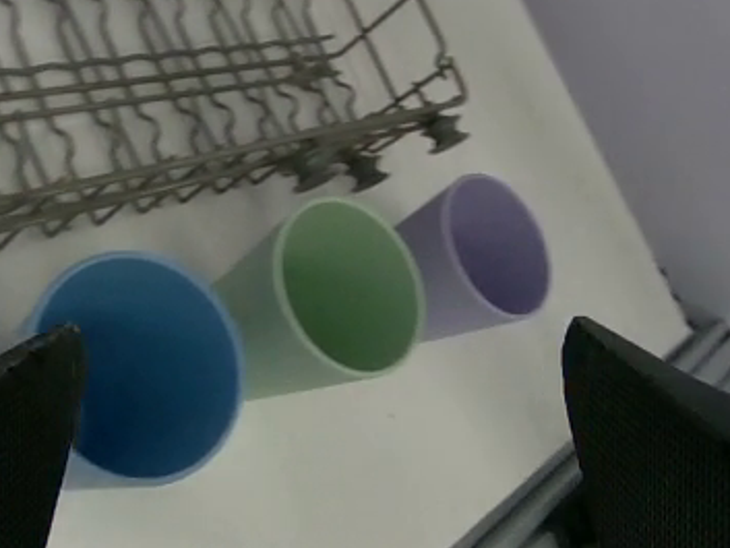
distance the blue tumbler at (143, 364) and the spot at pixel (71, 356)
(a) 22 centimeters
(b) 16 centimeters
a
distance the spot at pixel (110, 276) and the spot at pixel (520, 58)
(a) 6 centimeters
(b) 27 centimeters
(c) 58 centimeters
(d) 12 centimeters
c
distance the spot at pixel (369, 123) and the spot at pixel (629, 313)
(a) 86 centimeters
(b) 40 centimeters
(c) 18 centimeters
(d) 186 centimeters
b
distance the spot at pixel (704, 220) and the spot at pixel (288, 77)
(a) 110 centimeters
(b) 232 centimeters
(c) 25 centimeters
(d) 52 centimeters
d
